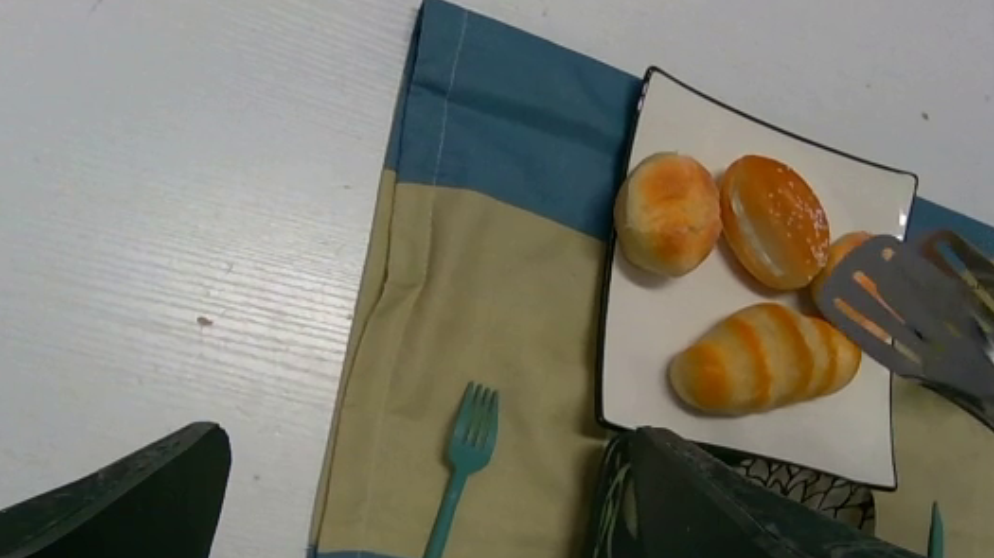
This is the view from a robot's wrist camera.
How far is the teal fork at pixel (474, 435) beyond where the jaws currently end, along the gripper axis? About 13.4 centimeters, forward only.
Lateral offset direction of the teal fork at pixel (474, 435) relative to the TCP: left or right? For the teal fork at pixel (474, 435), it's right.
